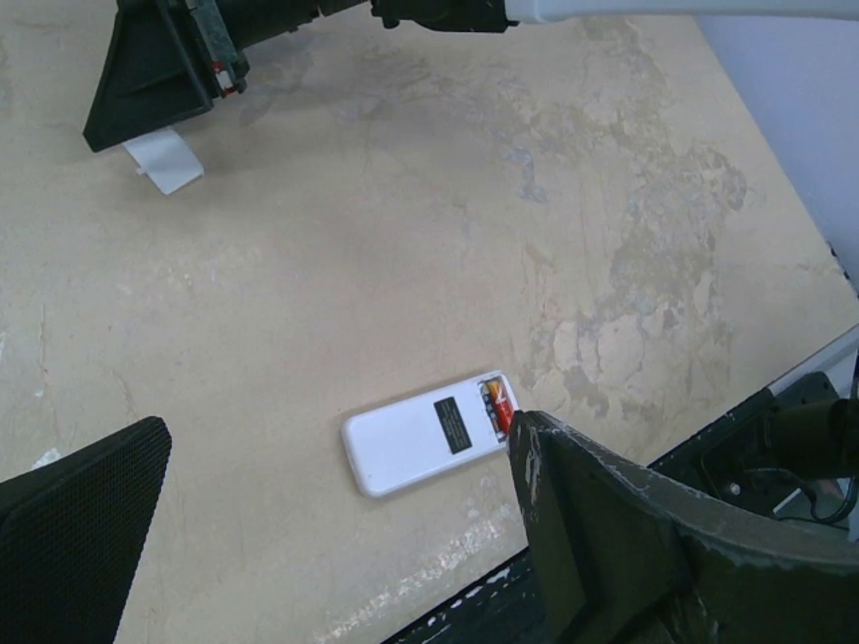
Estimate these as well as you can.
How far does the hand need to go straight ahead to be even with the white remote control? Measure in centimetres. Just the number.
11.9
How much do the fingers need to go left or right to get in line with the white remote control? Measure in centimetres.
3.9 right
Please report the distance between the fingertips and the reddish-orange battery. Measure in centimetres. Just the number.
28.6
